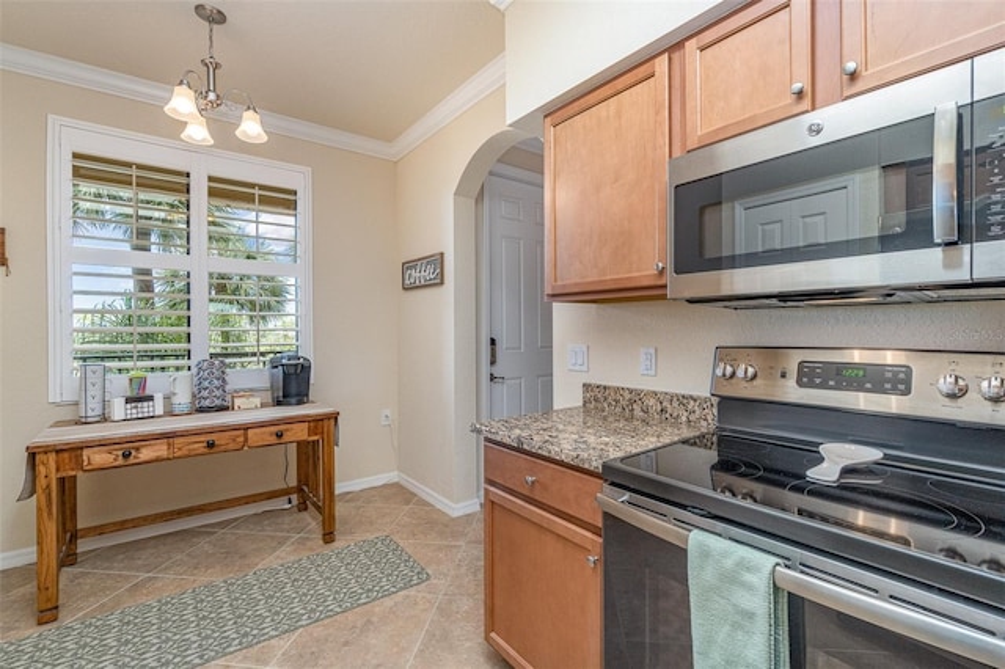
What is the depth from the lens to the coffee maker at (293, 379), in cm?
299.6
